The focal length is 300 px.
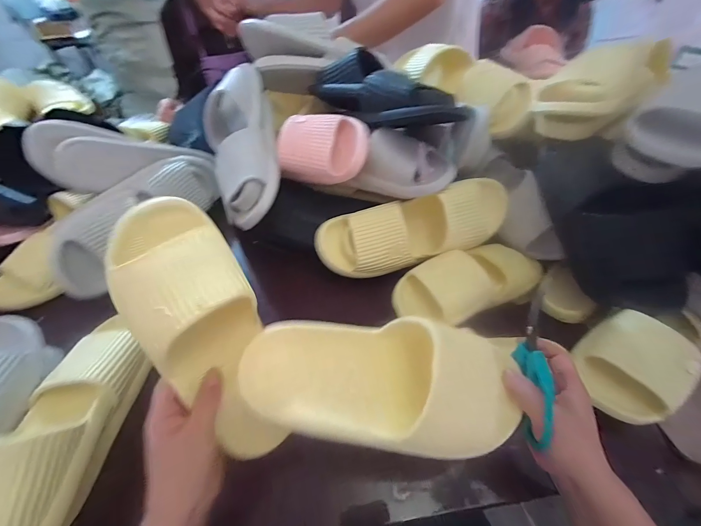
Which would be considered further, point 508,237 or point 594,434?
point 508,237

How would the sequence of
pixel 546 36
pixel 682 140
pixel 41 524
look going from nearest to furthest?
pixel 41 524 < pixel 682 140 < pixel 546 36

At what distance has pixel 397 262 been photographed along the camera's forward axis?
469 mm

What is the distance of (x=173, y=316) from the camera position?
0.242m

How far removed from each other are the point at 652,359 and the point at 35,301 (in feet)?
2.825

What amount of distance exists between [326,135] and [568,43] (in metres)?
1.268

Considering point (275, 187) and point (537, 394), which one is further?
point (275, 187)

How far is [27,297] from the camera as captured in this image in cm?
47.9

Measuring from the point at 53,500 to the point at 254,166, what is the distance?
41.0cm

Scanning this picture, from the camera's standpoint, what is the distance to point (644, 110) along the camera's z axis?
364 millimetres

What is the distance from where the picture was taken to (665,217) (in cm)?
37.1

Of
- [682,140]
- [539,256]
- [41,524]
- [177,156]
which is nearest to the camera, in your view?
[41,524]

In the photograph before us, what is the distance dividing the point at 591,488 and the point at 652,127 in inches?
15.79

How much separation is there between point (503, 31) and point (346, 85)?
1028mm

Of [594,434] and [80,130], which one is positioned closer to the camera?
[594,434]

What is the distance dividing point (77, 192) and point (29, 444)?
1.358 feet

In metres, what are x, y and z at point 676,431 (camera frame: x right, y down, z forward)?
(0.596, 0.309, 0.554)

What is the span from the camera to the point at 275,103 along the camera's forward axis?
1.954 feet

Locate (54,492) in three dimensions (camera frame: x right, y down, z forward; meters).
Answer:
(-0.271, 0.210, 0.274)

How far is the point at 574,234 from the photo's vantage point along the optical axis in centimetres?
43.1

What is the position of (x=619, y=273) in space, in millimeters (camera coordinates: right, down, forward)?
(360, 14, 406)

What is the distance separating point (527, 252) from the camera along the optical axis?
50.0cm

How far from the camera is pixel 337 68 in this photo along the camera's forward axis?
47.0cm
